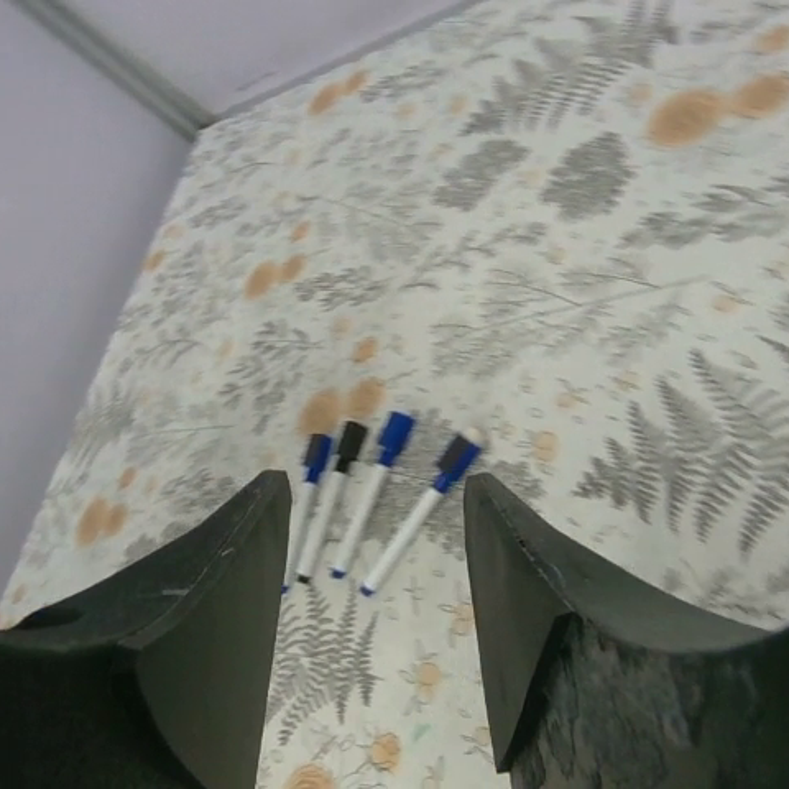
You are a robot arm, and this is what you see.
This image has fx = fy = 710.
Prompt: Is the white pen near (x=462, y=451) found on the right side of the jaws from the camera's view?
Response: yes

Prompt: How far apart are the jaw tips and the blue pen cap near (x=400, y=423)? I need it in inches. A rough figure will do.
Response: 11 inches

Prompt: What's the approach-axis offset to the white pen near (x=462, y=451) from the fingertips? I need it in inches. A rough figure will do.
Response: 6 inches

